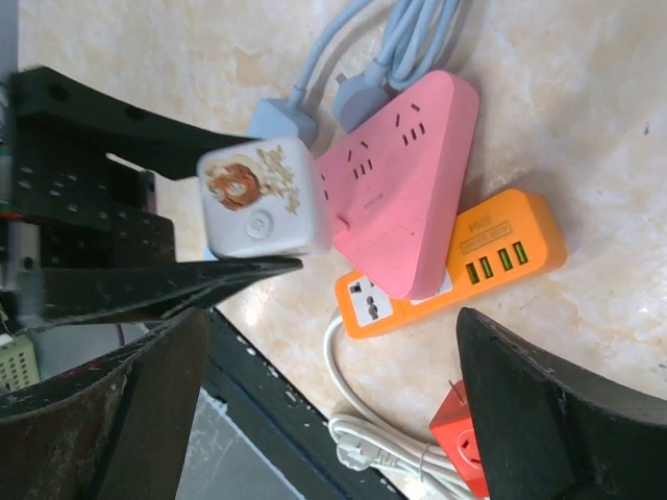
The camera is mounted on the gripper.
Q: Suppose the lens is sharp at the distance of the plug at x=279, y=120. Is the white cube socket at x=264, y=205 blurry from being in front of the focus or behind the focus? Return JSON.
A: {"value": "in front of the focus"}
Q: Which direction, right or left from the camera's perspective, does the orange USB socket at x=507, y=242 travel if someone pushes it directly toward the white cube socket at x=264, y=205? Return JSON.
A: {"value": "left"}
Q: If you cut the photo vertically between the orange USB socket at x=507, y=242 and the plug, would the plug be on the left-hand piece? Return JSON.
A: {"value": "yes"}
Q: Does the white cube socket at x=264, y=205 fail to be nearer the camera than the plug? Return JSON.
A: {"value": "no"}
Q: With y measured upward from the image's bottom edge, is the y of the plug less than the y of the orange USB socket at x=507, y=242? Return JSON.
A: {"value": "no"}
